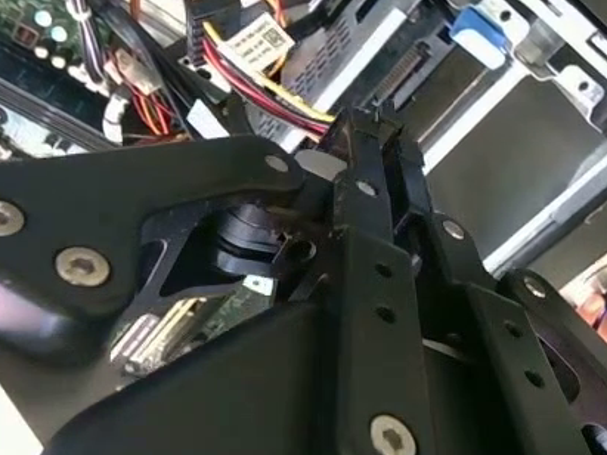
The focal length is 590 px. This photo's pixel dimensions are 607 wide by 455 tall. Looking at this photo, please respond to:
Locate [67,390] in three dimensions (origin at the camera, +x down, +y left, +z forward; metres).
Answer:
(0.018, 0.027, 0.069)

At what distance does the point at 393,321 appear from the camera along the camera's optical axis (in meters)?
0.082

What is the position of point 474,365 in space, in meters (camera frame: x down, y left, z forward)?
(0.021, -0.026, 0.089)

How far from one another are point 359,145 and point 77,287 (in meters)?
0.081

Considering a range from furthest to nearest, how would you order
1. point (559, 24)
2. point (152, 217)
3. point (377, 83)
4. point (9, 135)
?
point (9, 135) > point (377, 83) > point (559, 24) > point (152, 217)

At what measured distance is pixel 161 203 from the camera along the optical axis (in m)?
0.087

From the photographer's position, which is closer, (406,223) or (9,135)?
(406,223)

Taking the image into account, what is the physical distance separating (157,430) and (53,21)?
0.288 metres

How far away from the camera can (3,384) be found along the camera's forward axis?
0.066 metres

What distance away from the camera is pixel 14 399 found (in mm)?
65

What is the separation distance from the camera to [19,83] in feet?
0.944

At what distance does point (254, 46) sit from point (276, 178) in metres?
0.070

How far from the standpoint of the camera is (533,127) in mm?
241

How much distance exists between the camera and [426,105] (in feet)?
0.594

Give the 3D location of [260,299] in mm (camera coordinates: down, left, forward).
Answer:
(50, 30, 424)

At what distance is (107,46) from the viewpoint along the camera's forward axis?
26.0 centimetres

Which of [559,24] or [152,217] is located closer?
[152,217]

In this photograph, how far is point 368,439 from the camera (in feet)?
0.206

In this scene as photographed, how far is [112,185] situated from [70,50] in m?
0.250

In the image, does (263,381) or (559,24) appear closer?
(263,381)

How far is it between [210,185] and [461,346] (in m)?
0.049

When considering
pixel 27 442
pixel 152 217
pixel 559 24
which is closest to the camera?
pixel 27 442
